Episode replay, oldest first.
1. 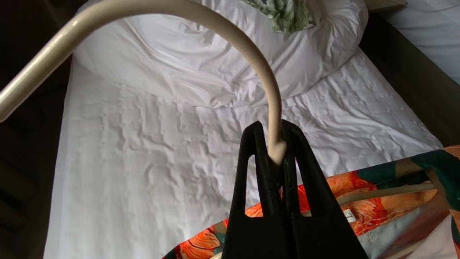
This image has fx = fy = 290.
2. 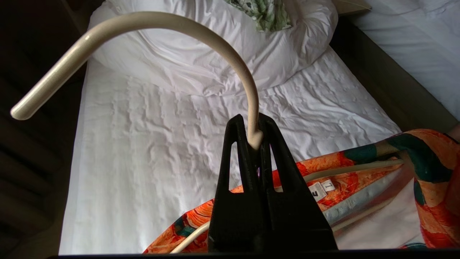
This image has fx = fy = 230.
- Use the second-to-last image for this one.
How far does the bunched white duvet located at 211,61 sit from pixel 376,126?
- Around 57.7 cm
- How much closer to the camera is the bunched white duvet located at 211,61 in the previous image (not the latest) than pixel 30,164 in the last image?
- 43.0 cm
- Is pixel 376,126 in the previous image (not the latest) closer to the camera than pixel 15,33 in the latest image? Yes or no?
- Yes
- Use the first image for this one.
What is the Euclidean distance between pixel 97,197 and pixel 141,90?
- Around 44.6 cm
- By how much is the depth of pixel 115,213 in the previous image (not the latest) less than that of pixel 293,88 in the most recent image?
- 19.8 cm
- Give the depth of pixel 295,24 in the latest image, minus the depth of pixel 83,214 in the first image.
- 15.1 cm
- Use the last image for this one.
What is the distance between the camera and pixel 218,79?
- Around 94.7 cm
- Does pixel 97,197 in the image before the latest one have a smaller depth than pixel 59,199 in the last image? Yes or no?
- Yes
